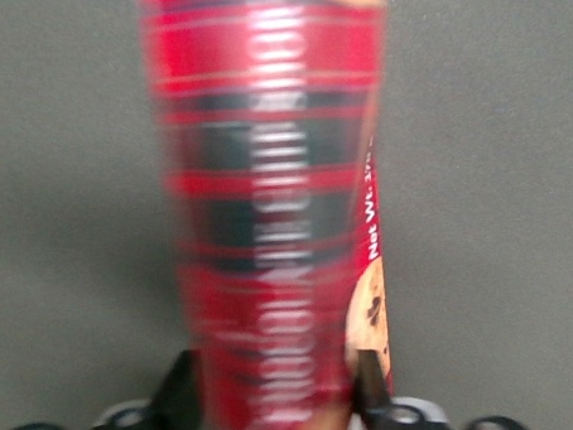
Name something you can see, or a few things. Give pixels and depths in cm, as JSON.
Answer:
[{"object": "box", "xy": [268, 151], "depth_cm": 10.1}]

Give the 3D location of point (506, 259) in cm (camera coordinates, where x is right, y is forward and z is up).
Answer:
(8.3, 18.0, -1.7)

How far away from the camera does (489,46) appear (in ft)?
0.535

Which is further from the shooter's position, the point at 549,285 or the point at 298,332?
the point at 549,285

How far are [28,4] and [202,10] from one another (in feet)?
0.318

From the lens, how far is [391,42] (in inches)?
6.40

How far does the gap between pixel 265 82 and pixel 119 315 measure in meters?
0.122

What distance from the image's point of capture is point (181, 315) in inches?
7.23

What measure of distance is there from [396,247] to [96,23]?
0.128 m

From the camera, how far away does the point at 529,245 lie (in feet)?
0.587

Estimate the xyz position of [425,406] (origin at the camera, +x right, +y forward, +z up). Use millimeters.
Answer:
(37, 127, -50)

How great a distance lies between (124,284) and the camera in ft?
0.593

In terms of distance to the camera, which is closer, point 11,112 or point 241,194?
point 241,194

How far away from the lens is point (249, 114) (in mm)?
99

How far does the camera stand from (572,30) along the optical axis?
0.531 ft

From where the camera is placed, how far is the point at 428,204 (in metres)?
0.175

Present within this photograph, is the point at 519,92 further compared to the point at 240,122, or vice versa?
the point at 519,92

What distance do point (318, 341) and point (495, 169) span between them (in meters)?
0.099
